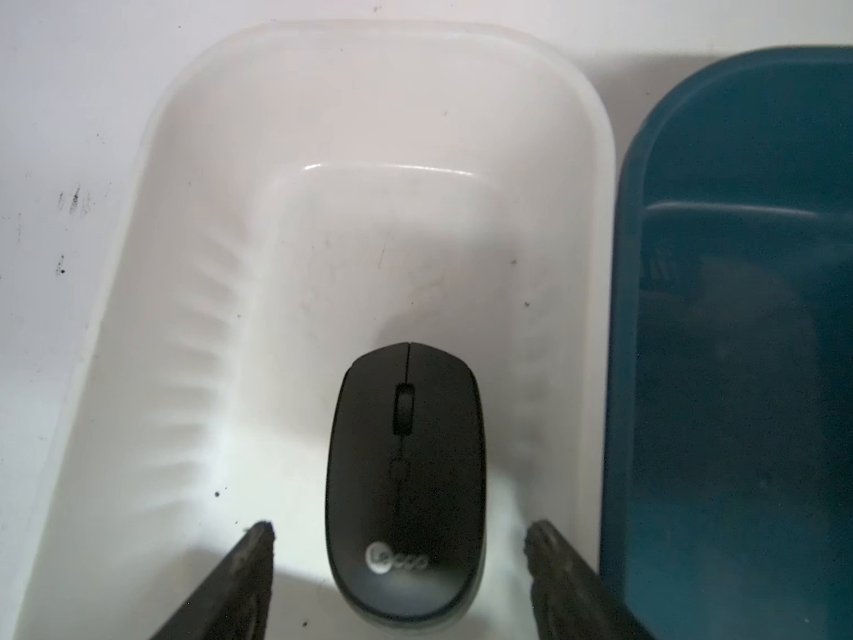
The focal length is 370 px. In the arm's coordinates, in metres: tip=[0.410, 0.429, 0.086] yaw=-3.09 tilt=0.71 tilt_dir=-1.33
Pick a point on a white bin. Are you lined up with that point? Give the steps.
White bin: at (114, 346)
Spot straight below the gripper: (420, 510)
Error right in the image ≈ -0.101 m
Error up in the image ≈ 0.050 m
Image right, in the arm's axes = (cos(yaw), sin(yaw)) = (cos(-3.09), sin(-3.09)) = (-0.999, -0.052)
Image up, in the arm's axes = (-sin(yaw), cos(yaw)) = (0.052, -0.999)
Move = error right × image right + error up × image up = -0.101 × (-0.999, -0.052) + 0.050 × (0.052, -0.999) = (0.103, -0.045) m
New position = tip + move = (0.410, 0.429) + (0.103, -0.045) = (0.513, 0.384) m
Length of the move = √(0.103² + (-0.045)²) = 0.112 m
Lined up (within 0.02 m)? 0.112 ≥ 0.02, so no
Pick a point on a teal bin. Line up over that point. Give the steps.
Teal bin: at (766, 346)
Spot straight below the gripper: (420, 510)
Error right in the image ≈ 0.141 m
Error up in the image ≈ 0.058 m
Image right, in the arm's axes = (cos(yaw), sin(yaw)) = (cos(-3.09), sin(-3.09)) = (-0.999, -0.052)
Image up, in the arm's axes = (-sin(yaw), cos(yaw)) = (0.052, -0.999)
Move = error right × image right + error up × image up = 0.141 × (-0.999, -0.052) + 0.058 × (0.052, -0.999) = (-0.138, -0.065) m
New position = tip + move = (0.410, 0.429) + (-0.138, -0.065) = (0.272, 0.364) m
Length of the move = √((-0.138)² + (-0.065)²) = 0.153 m
Already lined up (within 0.02 m)? 0.153 ≥ 0.02, so no
